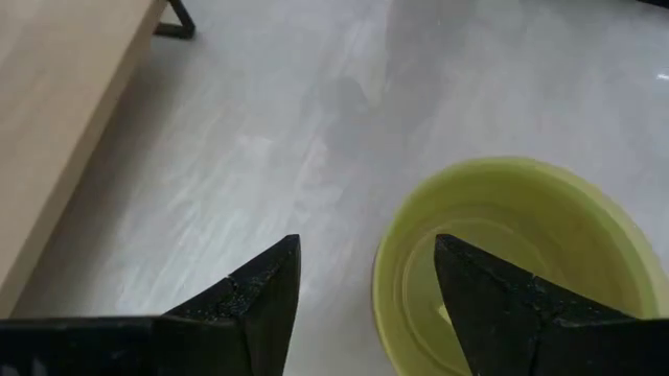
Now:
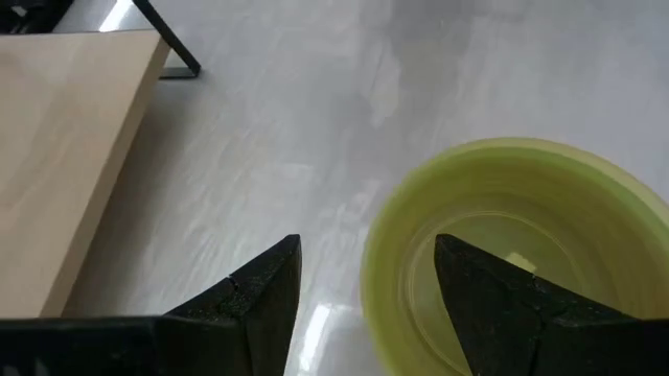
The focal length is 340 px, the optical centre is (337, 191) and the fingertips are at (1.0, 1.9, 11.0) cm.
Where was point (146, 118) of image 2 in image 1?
[137, 72]
